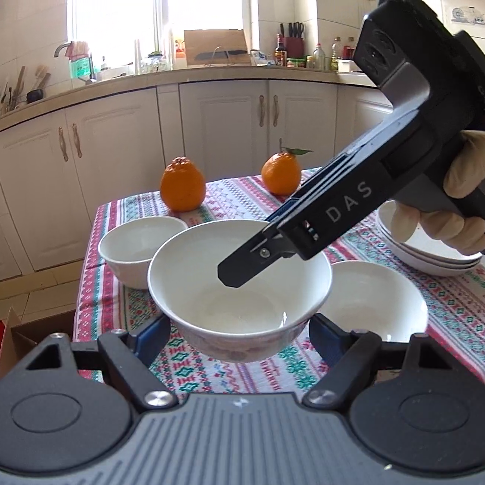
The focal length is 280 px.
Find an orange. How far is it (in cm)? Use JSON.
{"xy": [182, 181], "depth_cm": 42.6}
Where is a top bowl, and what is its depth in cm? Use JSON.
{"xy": [128, 248], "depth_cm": 32.4}
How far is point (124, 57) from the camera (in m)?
1.124
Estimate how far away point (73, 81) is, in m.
1.039
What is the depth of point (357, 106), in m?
1.023
